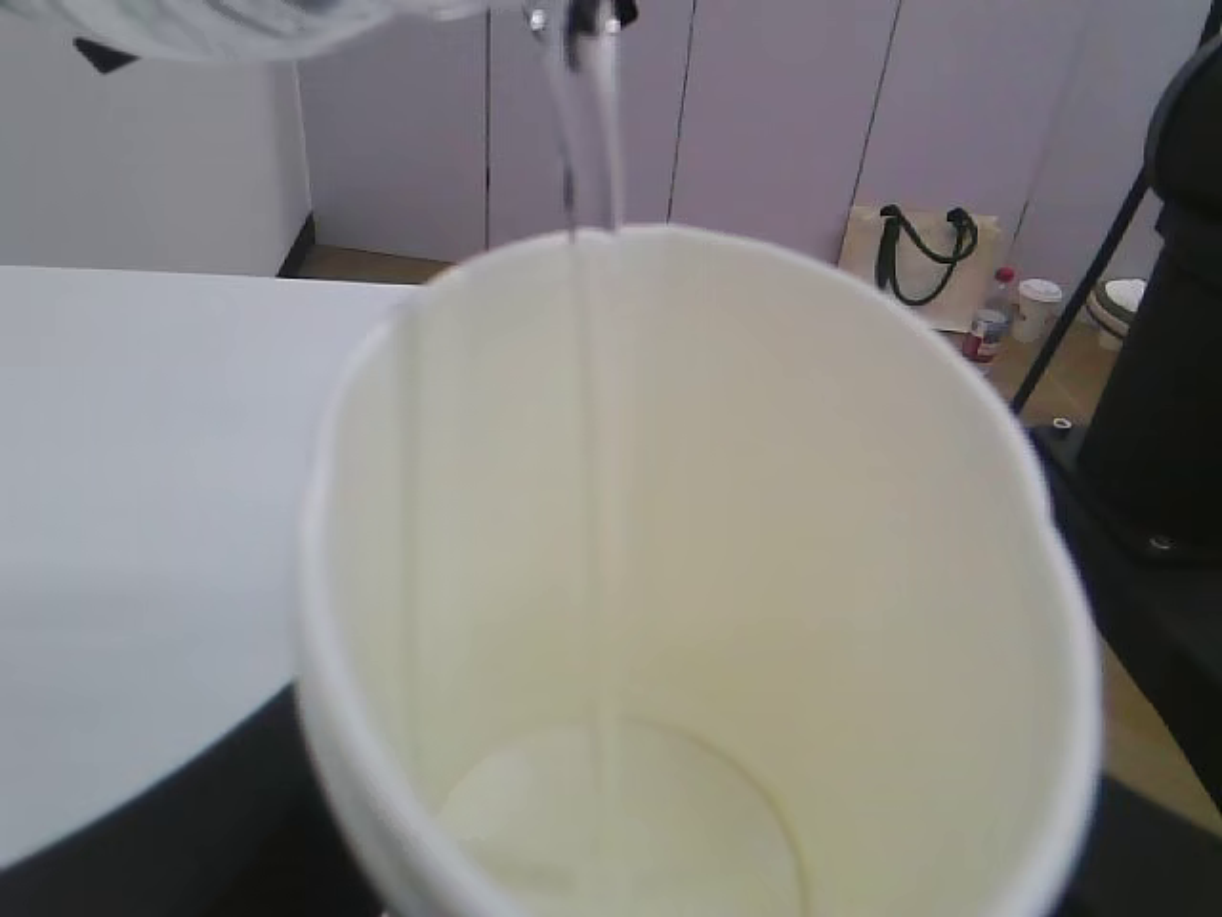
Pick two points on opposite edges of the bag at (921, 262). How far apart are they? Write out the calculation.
True span: about 36.0 cm
Opposite edges: (844, 244), (989, 278)
Span in the image = sqrt((989 - 844)^2 + (278 - 244)^2) = 149 px
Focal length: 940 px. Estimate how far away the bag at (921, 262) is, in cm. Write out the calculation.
Distance = focal length * true span / span in the image = 940 * 36.0 / 149 = 227.1 cm
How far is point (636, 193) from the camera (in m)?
2.04
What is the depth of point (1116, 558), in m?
0.29
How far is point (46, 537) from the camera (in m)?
0.31
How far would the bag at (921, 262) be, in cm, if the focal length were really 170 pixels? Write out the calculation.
Distance = focal length * true span / span in the image = 170 * 36.0 / 149 = 41.1 cm
